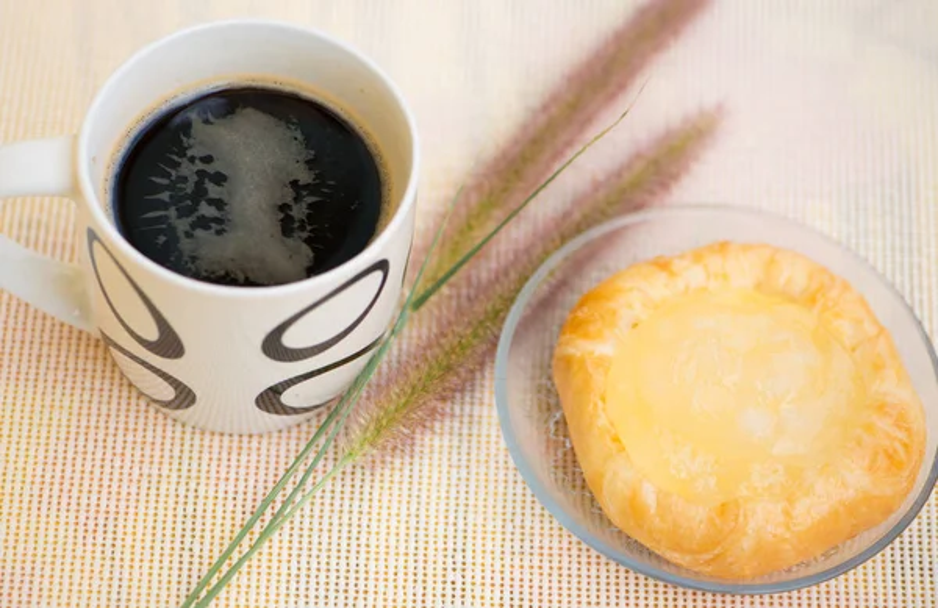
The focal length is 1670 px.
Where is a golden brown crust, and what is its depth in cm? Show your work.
Location: (741, 518)
Opposite edges: (563, 327), (901, 499)
Apparent size = sqrt((901 - 563)**2 + (499 - 327)**2) = 379 px
Actual size ~ 9.9 cm
Distance = focal length * actual size / apparent size = 1670 * 9.9 / 379 = 43.6 cm
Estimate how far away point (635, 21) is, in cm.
51.4
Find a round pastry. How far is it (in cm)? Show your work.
Location: (738, 408)
Opposite edges: (560, 336), (913, 480)
Apparent size = sqrt((913 - 560)**2 + (480 - 336)**2) = 381 px
Actual size ~ 10.1 cm
Distance = focal length * actual size / apparent size = 1670 * 10.1 / 381 = 44.3 cm
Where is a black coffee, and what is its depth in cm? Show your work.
Location: (247, 188)
Opposite edges: (113, 188), (382, 188)
Apparent size = 382 - 113 = 269 px
Actual size ~ 6.5 cm
Distance = focal length * actual size / apparent size = 1670 * 6.5 / 269 = 40.4 cm
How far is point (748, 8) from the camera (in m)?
0.520
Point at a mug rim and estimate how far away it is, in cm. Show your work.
Location: (232, 288)
Opposite edges: (75, 160), (416, 178)
Apparent size = sqrt((416 - 75)**2 + (178 - 160)**2) = 341 px
Actual size ~ 7.6 cm
Distance = focal length * actual size / apparent size = 1670 * 7.6 / 341 = 37.2 cm
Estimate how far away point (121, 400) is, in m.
0.457
